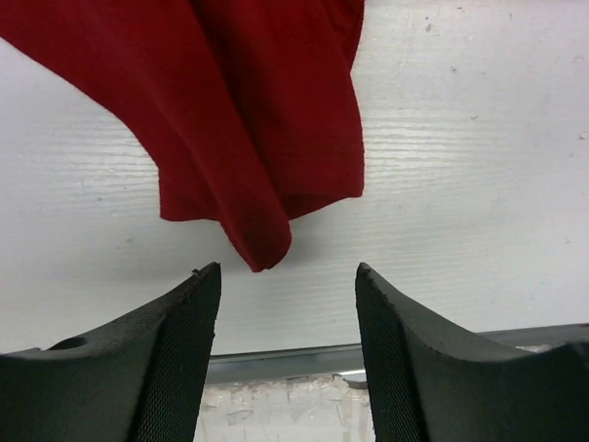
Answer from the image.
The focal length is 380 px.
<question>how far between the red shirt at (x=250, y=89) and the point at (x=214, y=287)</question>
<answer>7.4 centimeters.</answer>
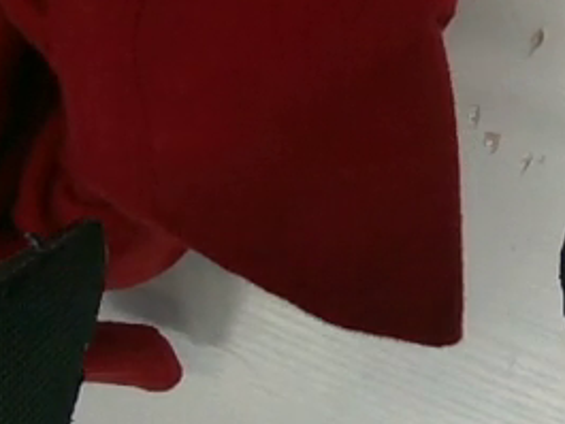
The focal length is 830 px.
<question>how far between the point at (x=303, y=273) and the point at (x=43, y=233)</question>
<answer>8.4 centimeters.</answer>
